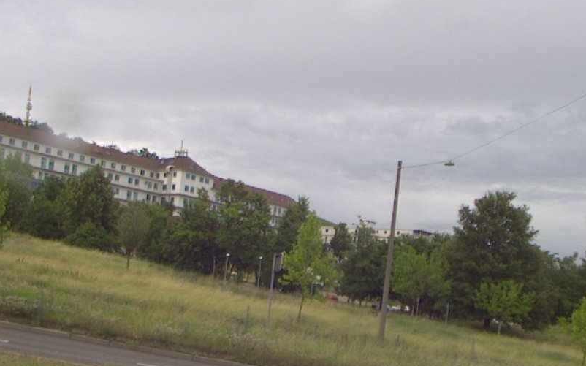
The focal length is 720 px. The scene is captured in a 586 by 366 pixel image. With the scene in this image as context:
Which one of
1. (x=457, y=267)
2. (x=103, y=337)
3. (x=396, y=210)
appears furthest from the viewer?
(x=457, y=267)

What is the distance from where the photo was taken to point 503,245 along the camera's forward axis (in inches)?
2958

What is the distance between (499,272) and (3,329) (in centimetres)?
6183

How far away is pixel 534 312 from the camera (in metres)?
73.8

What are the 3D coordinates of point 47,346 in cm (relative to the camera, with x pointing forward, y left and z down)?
(1696, 591, 376)

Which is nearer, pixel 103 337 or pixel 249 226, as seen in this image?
pixel 103 337

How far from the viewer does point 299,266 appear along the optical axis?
4636 cm

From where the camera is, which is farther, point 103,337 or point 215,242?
point 215,242

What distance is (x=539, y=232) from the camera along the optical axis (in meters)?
77.2

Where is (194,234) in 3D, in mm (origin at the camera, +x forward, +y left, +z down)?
(79665, 10856, 5488)

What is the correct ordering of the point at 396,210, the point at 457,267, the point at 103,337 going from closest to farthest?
the point at 103,337 < the point at 396,210 < the point at 457,267

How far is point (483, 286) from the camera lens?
2737 inches

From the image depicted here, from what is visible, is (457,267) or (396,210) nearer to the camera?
(396,210)

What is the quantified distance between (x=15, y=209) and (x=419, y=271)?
119 feet

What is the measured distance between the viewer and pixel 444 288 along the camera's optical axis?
218 feet

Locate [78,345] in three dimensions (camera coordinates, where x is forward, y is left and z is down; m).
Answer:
(18.40, 5.61, 4.07)

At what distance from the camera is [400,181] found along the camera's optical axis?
4350cm

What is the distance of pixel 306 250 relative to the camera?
1840 inches

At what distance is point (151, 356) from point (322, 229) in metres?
27.6

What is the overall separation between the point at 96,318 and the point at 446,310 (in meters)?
58.8

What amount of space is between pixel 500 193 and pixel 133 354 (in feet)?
212

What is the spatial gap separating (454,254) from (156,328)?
192ft

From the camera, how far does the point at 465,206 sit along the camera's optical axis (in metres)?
78.6
